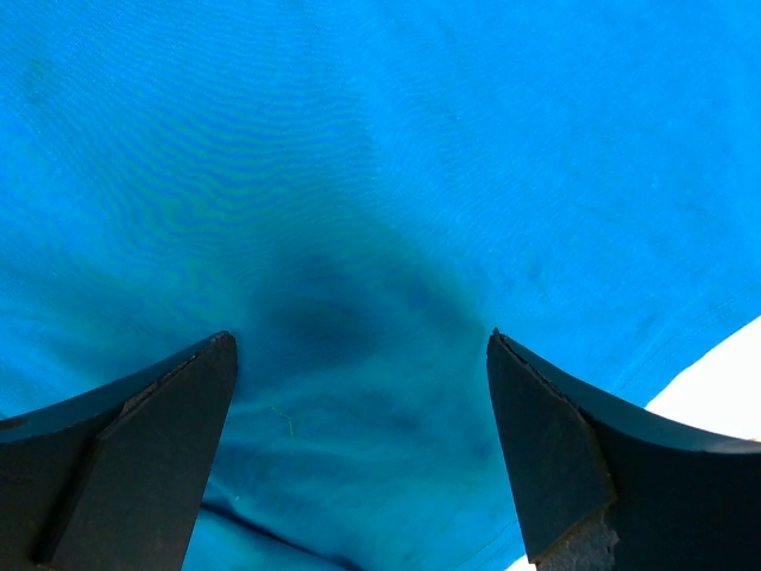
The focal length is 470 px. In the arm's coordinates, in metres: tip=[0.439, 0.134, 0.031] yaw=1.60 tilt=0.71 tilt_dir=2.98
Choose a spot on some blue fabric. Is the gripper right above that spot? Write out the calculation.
Blue fabric: pixel (354, 184)
Going straight down, the gripper lands at: (356, 333)
Error right in the image ≈ -0.001 m
Error up in the image ≈ 0.050 m
Image right, in the arm's axes = (cos(yaw), sin(yaw)) = (cos(1.60), sin(1.60)) = (-0.029, 1.000)
Image up, in the arm's axes = (-sin(yaw), cos(yaw)) = (-1.000, -0.029)
Move = error right × image right + error up × image up = -0.001 × (-0.029, 1.000) + 0.050 × (-1.000, -0.029) = (-0.050, -0.002) m
New position = tip + move = (0.439, 0.134) + (-0.050, -0.002) = (0.389, 0.132) m
Length of the move = √((-0.050)² + (-0.002)²) = 0.050 m
Lined up (within 0.02 m)? 0.050 ≥ 0.02, so no
